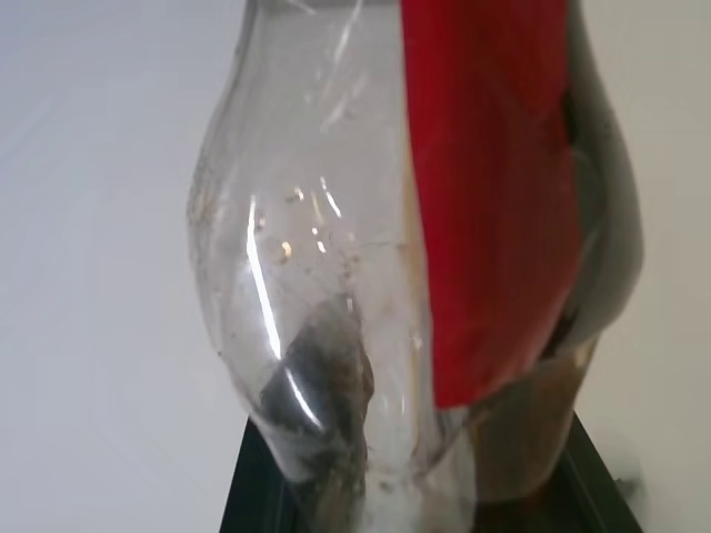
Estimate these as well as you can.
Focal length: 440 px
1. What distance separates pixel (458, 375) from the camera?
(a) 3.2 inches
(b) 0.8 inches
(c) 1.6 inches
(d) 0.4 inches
(a)
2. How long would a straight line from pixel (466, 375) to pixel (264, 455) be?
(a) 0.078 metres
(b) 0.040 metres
(b)
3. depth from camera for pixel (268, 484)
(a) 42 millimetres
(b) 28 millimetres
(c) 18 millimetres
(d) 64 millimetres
(d)
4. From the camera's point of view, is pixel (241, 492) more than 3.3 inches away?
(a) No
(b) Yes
(a)
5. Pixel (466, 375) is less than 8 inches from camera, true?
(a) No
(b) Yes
(b)
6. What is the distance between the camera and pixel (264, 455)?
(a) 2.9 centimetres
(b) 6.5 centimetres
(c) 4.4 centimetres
(b)
